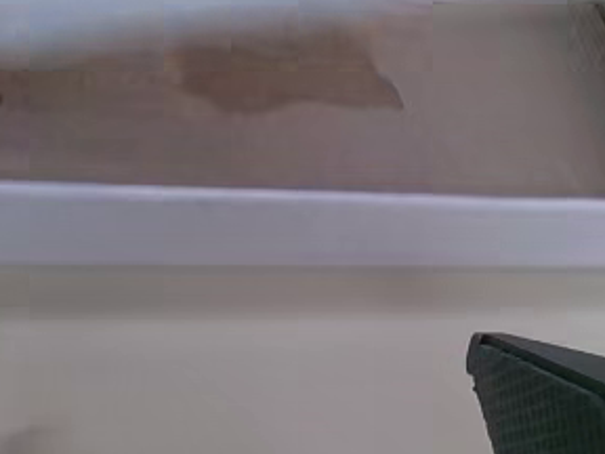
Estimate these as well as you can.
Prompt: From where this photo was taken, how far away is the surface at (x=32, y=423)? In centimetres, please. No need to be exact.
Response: about 11 centimetres

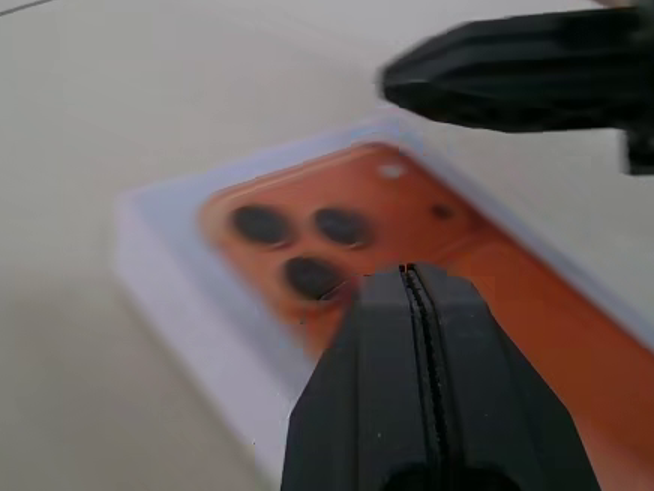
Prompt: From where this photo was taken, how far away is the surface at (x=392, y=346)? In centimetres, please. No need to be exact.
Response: about 7 centimetres

